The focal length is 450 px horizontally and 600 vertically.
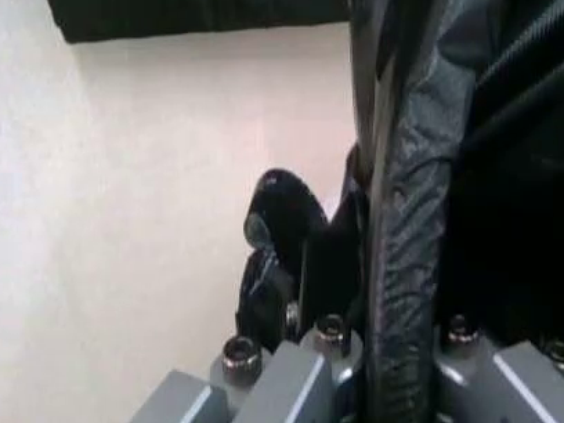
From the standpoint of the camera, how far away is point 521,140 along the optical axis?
0.352 feet

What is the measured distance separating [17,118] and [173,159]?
0.101 m

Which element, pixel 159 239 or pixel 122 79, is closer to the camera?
pixel 122 79

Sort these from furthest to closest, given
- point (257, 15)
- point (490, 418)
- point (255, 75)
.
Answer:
point (255, 75), point (257, 15), point (490, 418)

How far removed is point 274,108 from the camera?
0.357 m

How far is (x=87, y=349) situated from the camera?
418mm

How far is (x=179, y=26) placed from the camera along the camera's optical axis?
0.944 ft

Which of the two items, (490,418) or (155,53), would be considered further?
(155,53)

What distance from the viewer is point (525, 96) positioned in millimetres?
102

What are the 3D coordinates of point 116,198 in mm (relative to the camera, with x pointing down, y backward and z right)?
(-7, -356, -125)

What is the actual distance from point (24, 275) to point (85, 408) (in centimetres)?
13.6

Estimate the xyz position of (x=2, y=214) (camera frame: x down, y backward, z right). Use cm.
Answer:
(0.2, -33.8, -19.7)

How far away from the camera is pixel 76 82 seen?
0.309 m

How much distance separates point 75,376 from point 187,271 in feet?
0.424

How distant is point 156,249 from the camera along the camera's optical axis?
38.9 centimetres

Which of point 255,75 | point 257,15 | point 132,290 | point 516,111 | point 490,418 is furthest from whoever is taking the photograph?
point 132,290

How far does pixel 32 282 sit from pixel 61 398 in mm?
110

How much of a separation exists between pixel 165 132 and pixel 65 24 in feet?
0.284

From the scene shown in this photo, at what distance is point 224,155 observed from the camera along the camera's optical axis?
1.196 feet

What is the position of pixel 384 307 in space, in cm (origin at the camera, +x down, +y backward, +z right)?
(1.4, -8.7, 2.0)

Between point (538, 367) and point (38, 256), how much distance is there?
367mm

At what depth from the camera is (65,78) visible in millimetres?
306

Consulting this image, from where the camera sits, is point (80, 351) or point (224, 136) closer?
point (224, 136)
